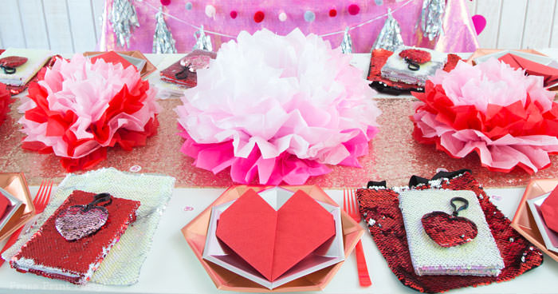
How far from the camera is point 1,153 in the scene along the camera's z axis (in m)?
0.82

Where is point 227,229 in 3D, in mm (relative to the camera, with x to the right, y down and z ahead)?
(-66, 106, 574)

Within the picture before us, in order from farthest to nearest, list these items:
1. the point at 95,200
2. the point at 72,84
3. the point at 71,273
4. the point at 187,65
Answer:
1. the point at 187,65
2. the point at 72,84
3. the point at 95,200
4. the point at 71,273

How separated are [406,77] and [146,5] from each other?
116 centimetres

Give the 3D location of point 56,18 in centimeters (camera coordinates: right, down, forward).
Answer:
(-118, -68, 238)

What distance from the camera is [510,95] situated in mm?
719

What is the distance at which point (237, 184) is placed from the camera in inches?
28.2

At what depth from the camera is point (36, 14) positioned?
2.37 m

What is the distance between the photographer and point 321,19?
170 centimetres

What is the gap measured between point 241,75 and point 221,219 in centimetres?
23

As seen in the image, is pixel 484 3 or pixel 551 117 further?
pixel 484 3

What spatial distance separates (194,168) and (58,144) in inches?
9.1

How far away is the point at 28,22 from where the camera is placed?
2395 mm

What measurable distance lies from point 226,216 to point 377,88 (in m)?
0.53

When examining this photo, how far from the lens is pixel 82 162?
77 centimetres

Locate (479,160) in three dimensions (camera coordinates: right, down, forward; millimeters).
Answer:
(342, 24, 760)

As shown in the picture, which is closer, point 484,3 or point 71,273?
point 71,273

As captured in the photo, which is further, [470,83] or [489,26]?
[489,26]

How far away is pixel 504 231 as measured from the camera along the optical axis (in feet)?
1.94

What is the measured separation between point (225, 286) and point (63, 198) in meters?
0.32

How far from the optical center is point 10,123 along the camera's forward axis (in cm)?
91

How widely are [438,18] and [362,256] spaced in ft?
4.31

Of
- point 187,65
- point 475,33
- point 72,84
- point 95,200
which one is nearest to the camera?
point 95,200
